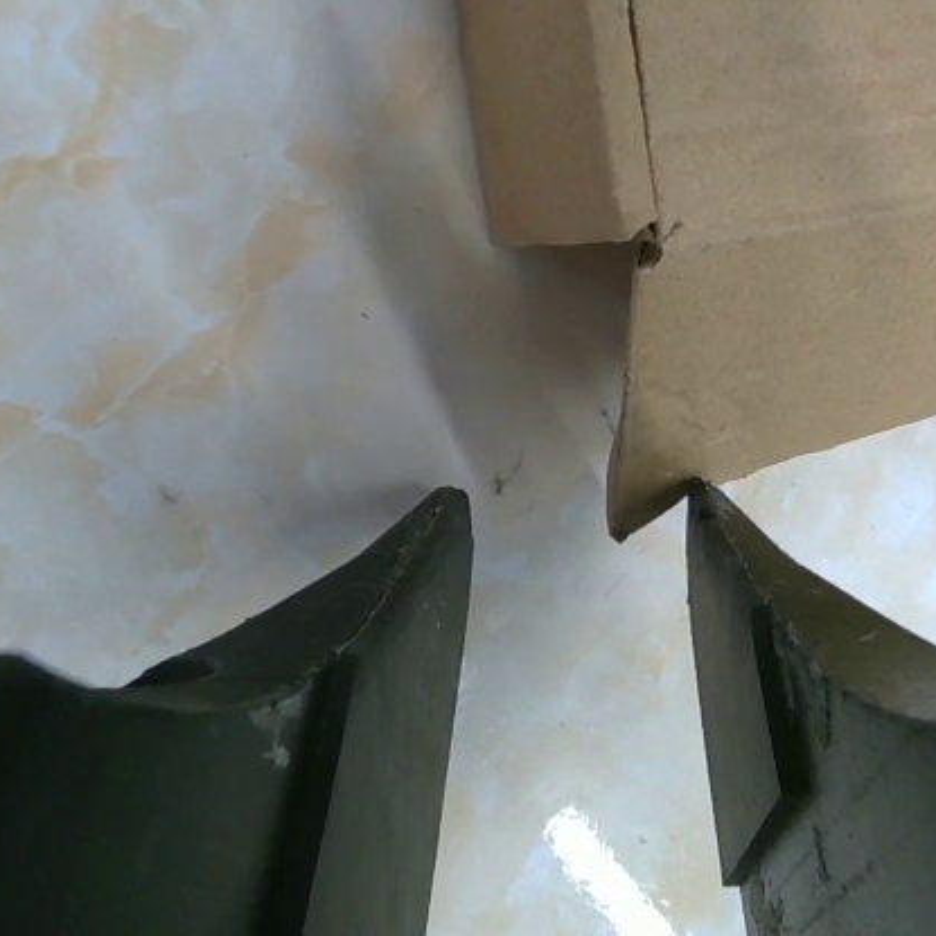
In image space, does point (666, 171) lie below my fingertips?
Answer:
no
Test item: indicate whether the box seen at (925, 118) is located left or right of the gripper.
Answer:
right
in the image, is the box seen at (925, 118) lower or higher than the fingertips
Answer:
higher
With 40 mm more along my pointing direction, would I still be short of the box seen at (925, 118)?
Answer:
no
